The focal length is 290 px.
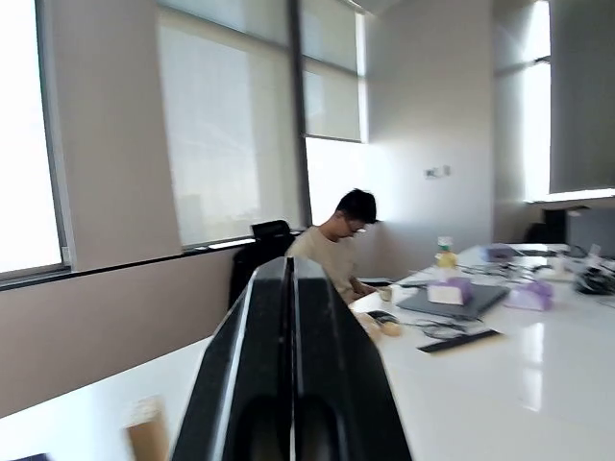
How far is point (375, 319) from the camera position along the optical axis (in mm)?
826

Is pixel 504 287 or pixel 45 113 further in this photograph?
pixel 45 113

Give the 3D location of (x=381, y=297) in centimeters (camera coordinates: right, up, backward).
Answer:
(30.3, -18.4, -108.6)

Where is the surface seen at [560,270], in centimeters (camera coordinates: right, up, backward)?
(90.8, -7.8, -101.3)

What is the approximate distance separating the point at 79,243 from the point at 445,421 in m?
1.465

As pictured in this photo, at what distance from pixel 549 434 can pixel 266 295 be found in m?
0.558

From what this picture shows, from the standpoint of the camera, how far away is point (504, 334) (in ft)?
2.359

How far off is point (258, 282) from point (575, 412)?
0.622 meters

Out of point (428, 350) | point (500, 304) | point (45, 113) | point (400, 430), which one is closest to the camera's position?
point (400, 430)

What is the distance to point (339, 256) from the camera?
4.701ft

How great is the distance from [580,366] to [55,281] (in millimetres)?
1681

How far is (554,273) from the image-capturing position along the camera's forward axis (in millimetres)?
1029

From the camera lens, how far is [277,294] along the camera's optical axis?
7.3 cm

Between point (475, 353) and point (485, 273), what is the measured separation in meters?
0.685

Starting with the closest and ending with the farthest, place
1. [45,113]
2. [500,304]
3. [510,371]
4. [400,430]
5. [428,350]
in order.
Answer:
[400,430]
[510,371]
[428,350]
[500,304]
[45,113]

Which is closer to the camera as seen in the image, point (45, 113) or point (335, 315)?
point (335, 315)

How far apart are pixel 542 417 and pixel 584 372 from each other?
0.184 m

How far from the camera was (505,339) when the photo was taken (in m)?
0.697

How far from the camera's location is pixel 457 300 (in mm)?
882

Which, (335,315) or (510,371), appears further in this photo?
(510,371)

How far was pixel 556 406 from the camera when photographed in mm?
462

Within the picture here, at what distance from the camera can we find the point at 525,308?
850 mm

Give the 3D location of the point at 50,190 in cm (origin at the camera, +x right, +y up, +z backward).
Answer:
(-108.4, 25.0, -126.9)
